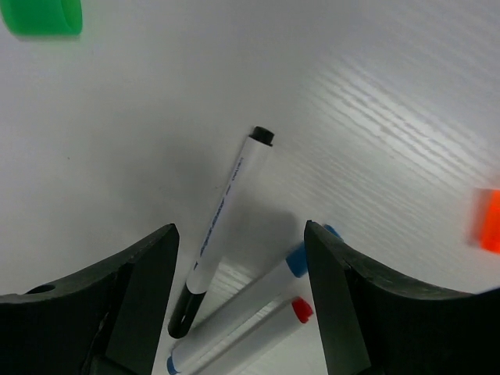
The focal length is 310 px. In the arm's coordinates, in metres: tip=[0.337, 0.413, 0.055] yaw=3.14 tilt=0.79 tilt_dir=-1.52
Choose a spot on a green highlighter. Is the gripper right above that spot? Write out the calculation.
Green highlighter: pixel (26, 17)
Going straight down, the gripper lands at: (243, 222)
Gap right in the image ≈ -0.099 m
Gap up in the image ≈ 0.102 m
Image right, in the arm's axes = (cos(yaw), sin(yaw)) = (cos(3.14), sin(3.14)) = (-1.000, 0.002)
Image up, in the arm's axes = (-sin(yaw), cos(yaw)) = (-0.002, -1.000)
Move = gap right · image right + gap up · image up = -0.099 · (-1.000, 0.002) + 0.102 · (-0.002, -1.000) = (0.099, -0.102) m
Target = tip + move = (0.337, 0.413) + (0.099, -0.102) = (0.436, 0.311) m
Distance to move = √(0.099² + (-0.102)²) = 0.142 m
Lined up (within 0.02 m)? 0.142 ≥ 0.02, so no
